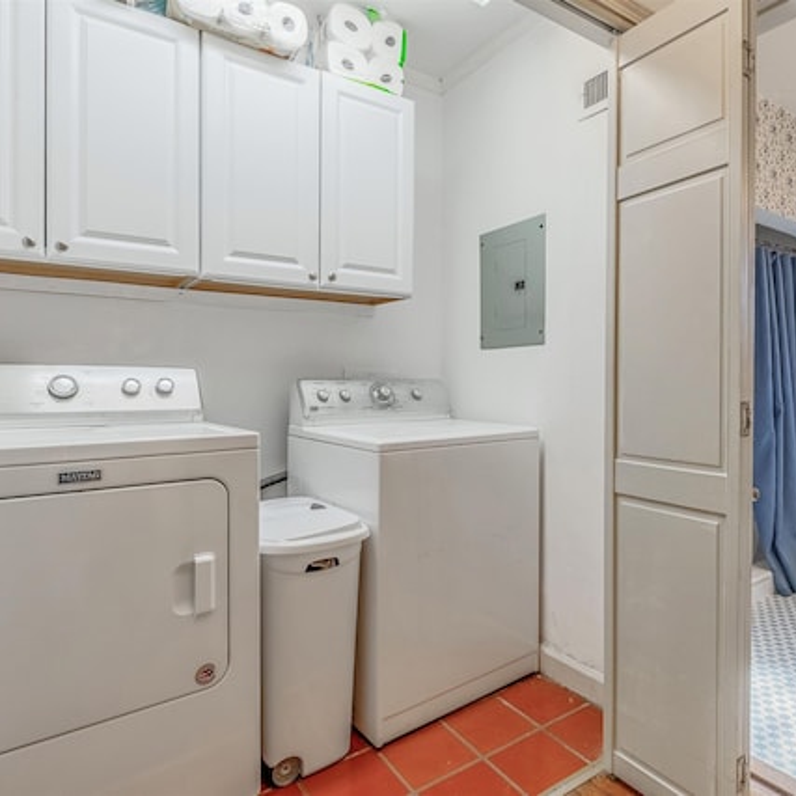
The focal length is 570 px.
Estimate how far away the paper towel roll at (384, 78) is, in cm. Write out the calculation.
Edge pixels: (367, 66), (404, 83)
True span ~ 15.1 cm
Apparent span = sqrt((404 - 367)**2 + (83 - 66)**2) = 41 px
Depth = focal length * true span / apparent span = 570 * 15.1 / 41 = 209.9 cm
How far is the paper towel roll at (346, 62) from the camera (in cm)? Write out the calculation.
Edge pixels: (323, 52), (368, 67)
True span ~ 17.0 cm
Apparent span = sqrt((368 - 323)**2 + (67 - 52)**2) = 47 px
Depth = focal length * true span / apparent span = 570 * 17.0 / 47 = 206.2 cm
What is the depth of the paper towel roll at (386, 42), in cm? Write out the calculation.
Edge pixels: (389, 20), (390, 60)
True span ~ 15.2 cm
Apparent span = sqrt((390 - 389)**2 + (60 - 20)**2) = 40 px
Depth = focal length * true span / apparent span = 570 * 15.2 / 40 = 216.6 cm
